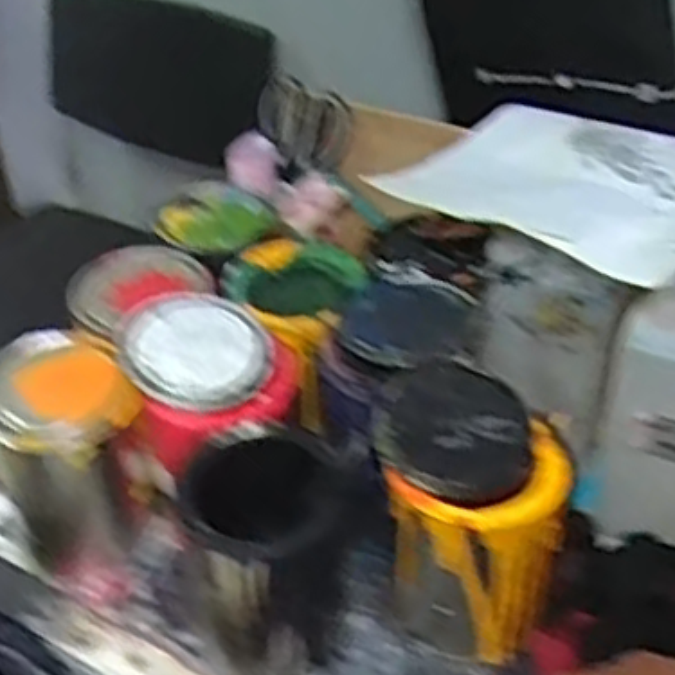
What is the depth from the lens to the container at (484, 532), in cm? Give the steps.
Opposite edges: (457, 361), (498, 665)
Real size parallel to the image plane ≈ 20.9 cm
Size in pixels = √((498 - 457)² + (665 - 361)²) = 307 px
Focal length ≈ 1040 px
Depth = focal length · real size / size in pixels = 1040 · 20.9 / 307 = 70.8 cm
